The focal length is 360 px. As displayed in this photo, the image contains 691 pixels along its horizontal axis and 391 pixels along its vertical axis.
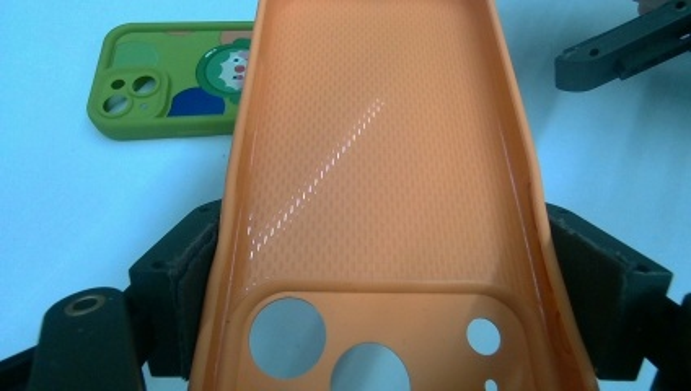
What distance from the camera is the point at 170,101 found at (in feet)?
0.63

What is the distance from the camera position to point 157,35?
8.21 inches

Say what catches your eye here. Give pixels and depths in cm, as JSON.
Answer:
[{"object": "orange case", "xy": [375, 155], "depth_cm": 9.1}, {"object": "green case", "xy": [167, 77], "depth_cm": 19.5}]

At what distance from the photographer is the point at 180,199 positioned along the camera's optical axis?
0.590 ft

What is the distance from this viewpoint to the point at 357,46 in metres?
0.11

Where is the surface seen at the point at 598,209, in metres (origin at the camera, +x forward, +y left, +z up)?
(0.194, -0.140, -0.007)

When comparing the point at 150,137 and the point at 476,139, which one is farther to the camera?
the point at 150,137

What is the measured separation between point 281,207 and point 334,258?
1.8cm

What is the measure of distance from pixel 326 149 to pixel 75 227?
0.501ft

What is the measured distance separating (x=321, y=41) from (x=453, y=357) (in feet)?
0.30

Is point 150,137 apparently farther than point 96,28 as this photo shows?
No

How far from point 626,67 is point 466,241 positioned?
4.24 inches

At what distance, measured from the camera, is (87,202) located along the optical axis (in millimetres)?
176

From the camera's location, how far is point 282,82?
100mm

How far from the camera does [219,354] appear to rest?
0.07 metres

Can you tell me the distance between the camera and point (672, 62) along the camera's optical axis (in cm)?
24.2

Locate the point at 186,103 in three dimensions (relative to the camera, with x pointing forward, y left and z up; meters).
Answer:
(0.191, 0.086, 0.050)

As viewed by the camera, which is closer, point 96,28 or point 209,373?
point 209,373
